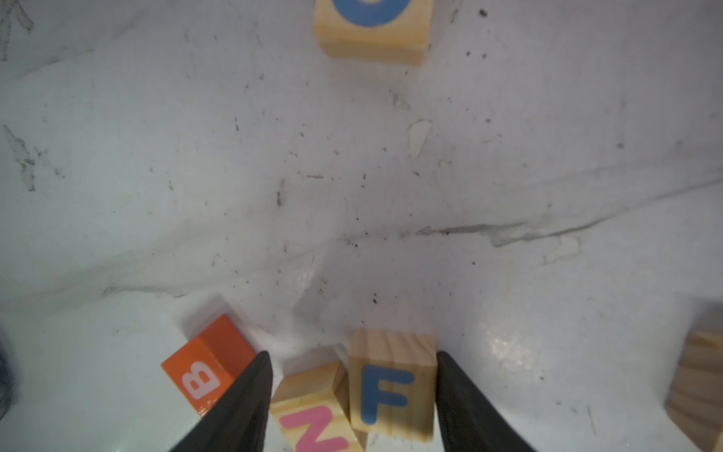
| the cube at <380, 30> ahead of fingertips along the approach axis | 0.015 meters |
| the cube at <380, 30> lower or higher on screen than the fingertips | higher |
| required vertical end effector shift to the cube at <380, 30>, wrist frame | up by 0.100 meters |
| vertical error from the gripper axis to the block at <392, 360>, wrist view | up by 0.013 meters |
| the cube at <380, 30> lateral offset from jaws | right by 0.006 meters |
